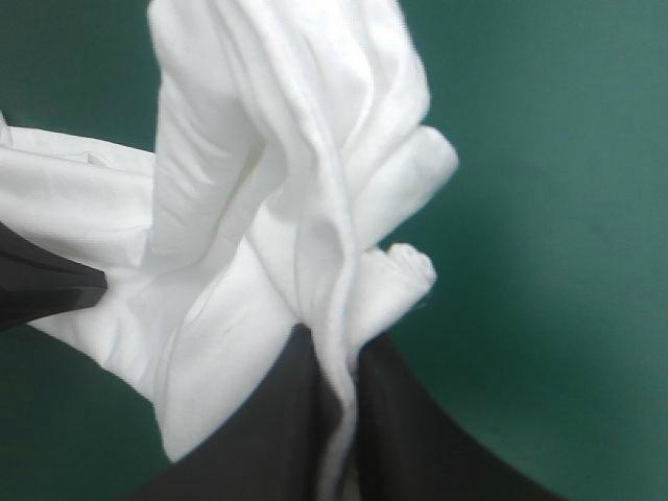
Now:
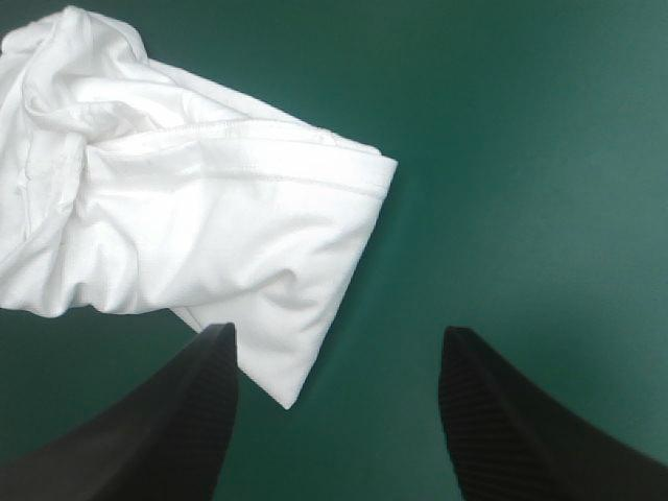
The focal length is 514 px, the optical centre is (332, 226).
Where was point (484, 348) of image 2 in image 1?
on the gripper
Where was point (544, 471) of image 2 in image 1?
on the gripper
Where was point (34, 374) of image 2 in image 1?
out of view
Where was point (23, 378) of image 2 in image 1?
out of view
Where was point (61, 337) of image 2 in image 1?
out of view
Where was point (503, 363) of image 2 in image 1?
on the gripper
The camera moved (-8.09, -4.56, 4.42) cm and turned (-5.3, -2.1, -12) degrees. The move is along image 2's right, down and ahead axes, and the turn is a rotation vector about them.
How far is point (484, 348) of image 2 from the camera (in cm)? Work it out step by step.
Same point in image 1: it moves with the camera, so can't triangulate
Estimated depth ≈ 10.6 cm
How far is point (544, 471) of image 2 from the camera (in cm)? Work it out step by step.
Same point in image 1: it moves with the camera, so can't triangulate
Estimated depth ≈ 6.7 cm
